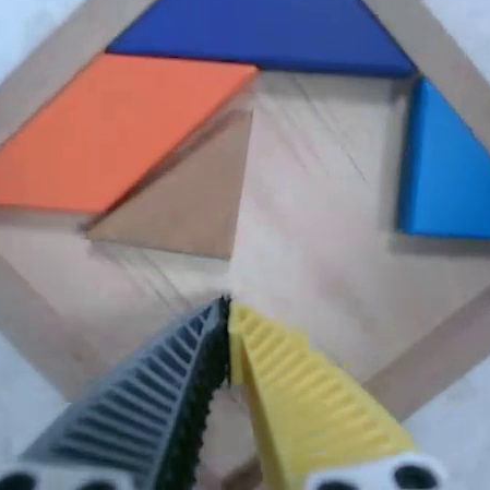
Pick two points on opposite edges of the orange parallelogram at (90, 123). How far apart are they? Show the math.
Real size: about 2.7 cm
Edges: (61, 90), (141, 179)
Size in the image = sqrt((141 - 61)^2 + (179 - 90)^2) = 120 px
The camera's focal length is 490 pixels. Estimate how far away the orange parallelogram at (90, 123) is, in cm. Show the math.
Distance from the camera = focal length * real size / size in the image = 490 * 2.7 / 120 = 11.0 cm
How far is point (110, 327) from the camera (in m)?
0.13
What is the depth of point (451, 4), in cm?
11.9
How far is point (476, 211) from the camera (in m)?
0.11
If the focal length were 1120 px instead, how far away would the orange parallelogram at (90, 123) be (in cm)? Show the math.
Distance from the camera = focal length * real size / size in the image = 1120 * 2.7 / 120 = 25.2 cm
